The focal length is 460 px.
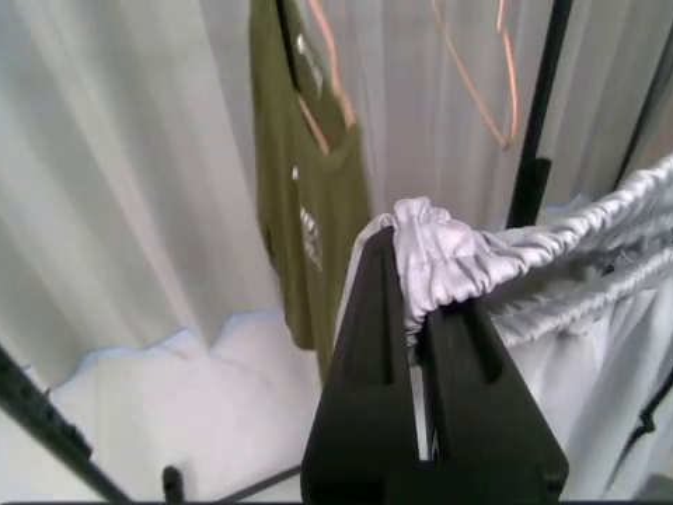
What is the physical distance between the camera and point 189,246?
1.20 metres

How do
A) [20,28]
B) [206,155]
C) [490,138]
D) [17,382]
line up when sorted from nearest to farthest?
[17,382]
[20,28]
[206,155]
[490,138]

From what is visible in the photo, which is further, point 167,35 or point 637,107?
point 637,107

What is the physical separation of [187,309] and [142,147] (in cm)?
47.8

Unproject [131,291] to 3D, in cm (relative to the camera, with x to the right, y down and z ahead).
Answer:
(-53.9, 10.2, 122.0)

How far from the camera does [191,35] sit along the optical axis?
35.69 inches

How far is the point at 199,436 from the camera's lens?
1127mm

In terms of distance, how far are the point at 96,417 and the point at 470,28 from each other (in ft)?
4.51

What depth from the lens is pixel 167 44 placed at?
909mm

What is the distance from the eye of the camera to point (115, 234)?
1.12 meters

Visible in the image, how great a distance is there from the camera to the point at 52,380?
121.0cm

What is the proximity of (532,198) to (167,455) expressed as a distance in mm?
999

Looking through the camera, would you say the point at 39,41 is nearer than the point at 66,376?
Yes

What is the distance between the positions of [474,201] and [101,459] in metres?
1.29

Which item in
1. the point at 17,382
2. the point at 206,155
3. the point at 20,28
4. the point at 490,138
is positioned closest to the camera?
the point at 17,382

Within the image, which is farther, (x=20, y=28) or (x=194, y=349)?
(x=194, y=349)

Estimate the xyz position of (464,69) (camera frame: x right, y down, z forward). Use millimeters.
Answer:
(341, -485, 1177)

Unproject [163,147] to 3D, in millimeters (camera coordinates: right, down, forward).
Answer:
(-387, -235, 1038)

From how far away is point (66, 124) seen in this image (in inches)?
36.94

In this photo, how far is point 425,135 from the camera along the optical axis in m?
1.26

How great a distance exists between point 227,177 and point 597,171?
4.616ft

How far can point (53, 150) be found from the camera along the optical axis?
0.95 metres

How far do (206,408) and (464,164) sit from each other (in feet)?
3.35
